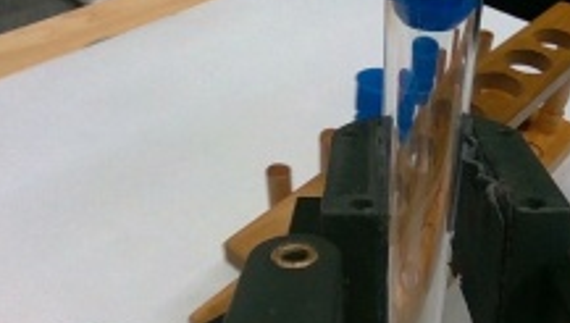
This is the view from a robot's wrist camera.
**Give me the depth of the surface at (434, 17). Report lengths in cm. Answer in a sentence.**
The estimated depth of the surface at (434, 17) from the camera is 6.6 centimeters.

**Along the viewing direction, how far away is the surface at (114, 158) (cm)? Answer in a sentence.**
The distance between the lens and the surface at (114, 158) is 34.0 centimeters.

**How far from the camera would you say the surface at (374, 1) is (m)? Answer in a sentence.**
In camera coordinates, the surface at (374, 1) has a depth of 0.487 meters.

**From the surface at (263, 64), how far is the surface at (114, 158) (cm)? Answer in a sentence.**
Measured in 3D, the distance from the surface at (263, 64) to the surface at (114, 158) is 12.8 centimeters.

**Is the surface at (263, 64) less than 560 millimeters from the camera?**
yes

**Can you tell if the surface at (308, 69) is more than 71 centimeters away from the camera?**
no

